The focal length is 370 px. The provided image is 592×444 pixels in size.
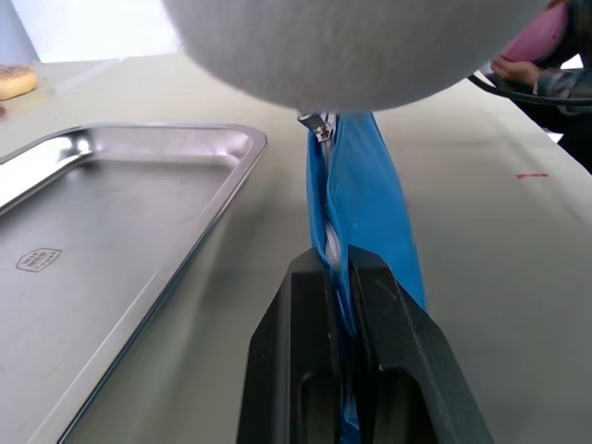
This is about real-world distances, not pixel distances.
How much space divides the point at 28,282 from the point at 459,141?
0.32 m

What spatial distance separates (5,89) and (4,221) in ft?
1.38

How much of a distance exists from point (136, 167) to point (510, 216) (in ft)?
0.95

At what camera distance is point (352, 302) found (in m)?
0.07

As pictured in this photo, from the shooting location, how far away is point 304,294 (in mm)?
70

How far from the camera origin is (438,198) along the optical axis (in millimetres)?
232

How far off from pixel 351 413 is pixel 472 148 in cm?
26.3

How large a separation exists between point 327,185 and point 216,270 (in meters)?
0.13

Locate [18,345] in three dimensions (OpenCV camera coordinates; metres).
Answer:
(-0.137, 0.061, 0.176)

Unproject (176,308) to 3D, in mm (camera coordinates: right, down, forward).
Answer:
(-60, 43, 180)

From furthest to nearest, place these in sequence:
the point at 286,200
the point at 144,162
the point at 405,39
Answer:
the point at 144,162 → the point at 286,200 → the point at 405,39

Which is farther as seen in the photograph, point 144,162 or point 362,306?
point 144,162

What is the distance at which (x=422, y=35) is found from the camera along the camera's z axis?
0.07m

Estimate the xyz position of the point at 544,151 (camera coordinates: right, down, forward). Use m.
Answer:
(0.180, -0.052, 0.263)

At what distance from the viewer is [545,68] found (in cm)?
92.7

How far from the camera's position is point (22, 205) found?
0.29 metres

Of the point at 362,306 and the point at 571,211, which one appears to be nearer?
the point at 362,306

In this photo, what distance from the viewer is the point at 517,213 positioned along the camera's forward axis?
212mm

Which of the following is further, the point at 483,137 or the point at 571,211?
the point at 483,137

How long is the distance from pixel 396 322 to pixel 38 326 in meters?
0.20

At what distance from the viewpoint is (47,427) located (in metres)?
0.11

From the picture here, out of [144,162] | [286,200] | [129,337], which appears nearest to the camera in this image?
[129,337]

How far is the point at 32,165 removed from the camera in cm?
30.9
